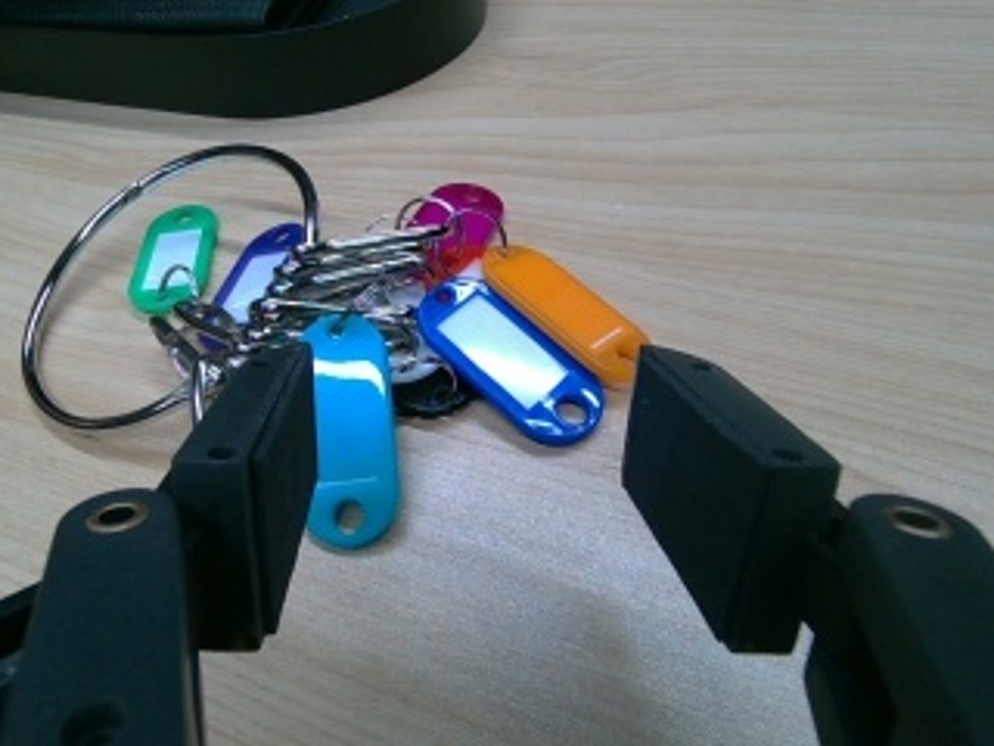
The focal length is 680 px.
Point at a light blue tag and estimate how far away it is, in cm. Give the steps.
Position in the image: (352, 421)
Opposite edges: (348, 317), (355, 547)
Size in the image = √((355 - 348)² + (547 - 317)²) = 230 px
Actual size ≈ 4.7 cm
Distance = focal length × actual size / size in the image = 680 × 4.7 / 230 = 13.9 cm
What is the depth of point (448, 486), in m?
0.140
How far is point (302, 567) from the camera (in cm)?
13.2
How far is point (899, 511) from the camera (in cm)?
6.6
